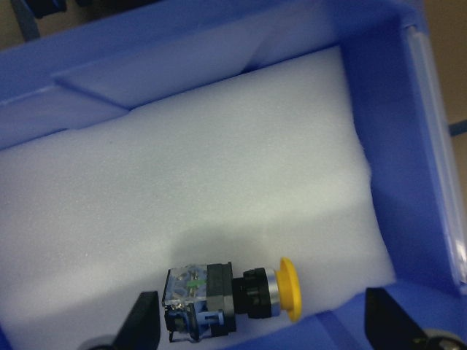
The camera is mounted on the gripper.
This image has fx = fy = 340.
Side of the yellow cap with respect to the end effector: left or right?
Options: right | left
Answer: right
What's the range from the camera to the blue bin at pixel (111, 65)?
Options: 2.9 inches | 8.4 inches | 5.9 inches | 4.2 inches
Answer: 4.2 inches
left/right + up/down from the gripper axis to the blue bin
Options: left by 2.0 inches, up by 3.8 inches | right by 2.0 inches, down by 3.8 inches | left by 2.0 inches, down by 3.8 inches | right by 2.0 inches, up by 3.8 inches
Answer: left by 2.0 inches, up by 3.8 inches
